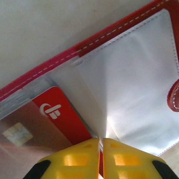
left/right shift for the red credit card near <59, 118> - Left 2.3 cm.
